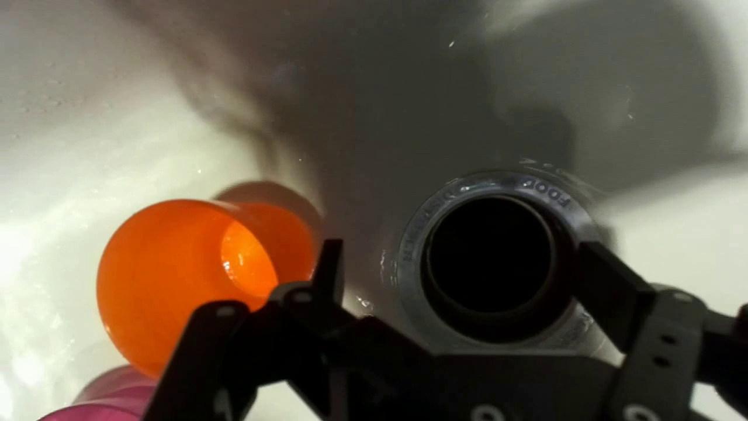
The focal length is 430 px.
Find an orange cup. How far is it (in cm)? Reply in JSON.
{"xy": [169, 280], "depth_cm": 19.9}
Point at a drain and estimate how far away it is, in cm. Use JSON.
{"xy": [491, 264], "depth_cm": 24.4}
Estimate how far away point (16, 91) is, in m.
0.251
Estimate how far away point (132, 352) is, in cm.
17.3
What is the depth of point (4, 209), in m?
0.262
